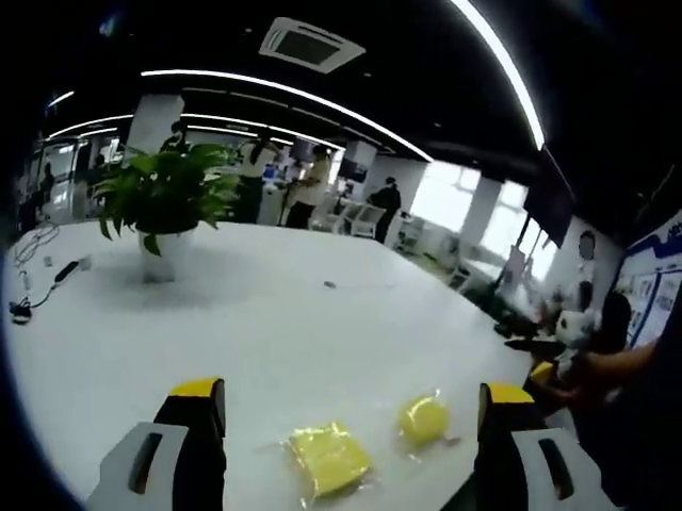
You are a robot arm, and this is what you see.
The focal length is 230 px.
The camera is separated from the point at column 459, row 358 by 51.6 centimeters.
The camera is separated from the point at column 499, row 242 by 361.7 centimeters.
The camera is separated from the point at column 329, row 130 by 510.6 centimeters.
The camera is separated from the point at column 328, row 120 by 436.6 centimeters.
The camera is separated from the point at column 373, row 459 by 23.1 centimeters.
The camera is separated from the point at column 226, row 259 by 58.8 centimeters.
